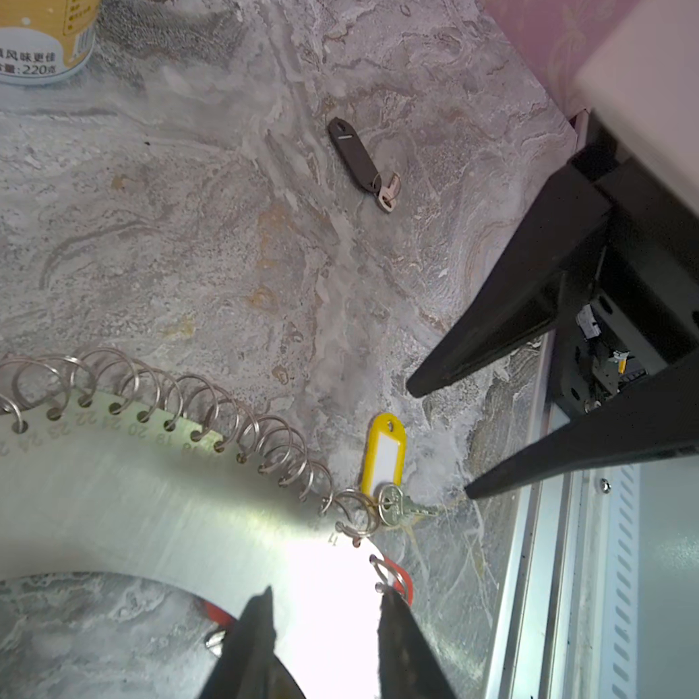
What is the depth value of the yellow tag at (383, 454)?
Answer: 22.5 cm
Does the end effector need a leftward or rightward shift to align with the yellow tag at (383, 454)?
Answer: right
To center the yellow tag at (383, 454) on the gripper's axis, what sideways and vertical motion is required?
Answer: right 3.0 cm; down 5.4 cm
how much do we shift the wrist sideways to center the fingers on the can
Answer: left 10.7 cm
